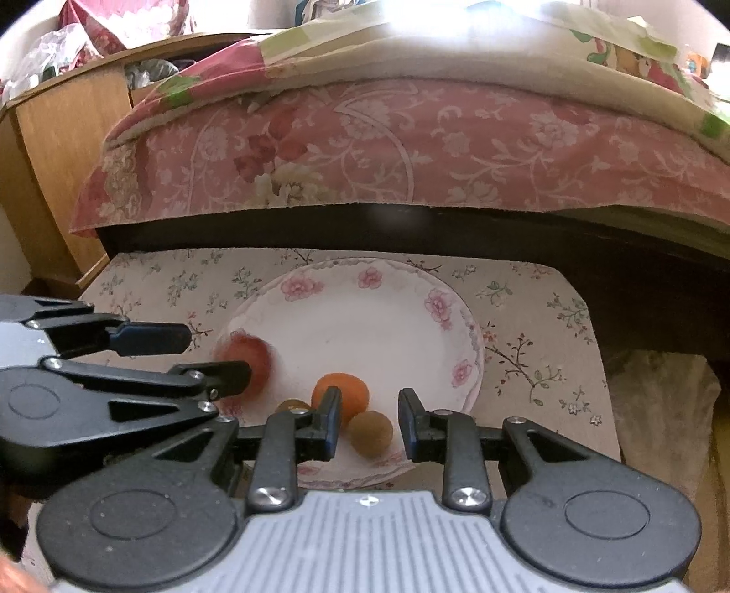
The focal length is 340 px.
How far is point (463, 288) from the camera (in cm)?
28.6
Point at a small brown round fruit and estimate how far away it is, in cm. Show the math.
Pixel: (371, 429)
Edges: (364, 411), (379, 456)
Apparent span = sqrt((379 - 364)^2 + (456 - 411)^2) = 47 px
Real span: about 2.5 cm
Distance = focal length * real span / apparent span = 340 * 2.5 / 47 = 18.1 cm
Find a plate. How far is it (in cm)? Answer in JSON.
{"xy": [383, 322], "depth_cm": 25.8}
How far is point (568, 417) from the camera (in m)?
0.192
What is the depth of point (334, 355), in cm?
24.5
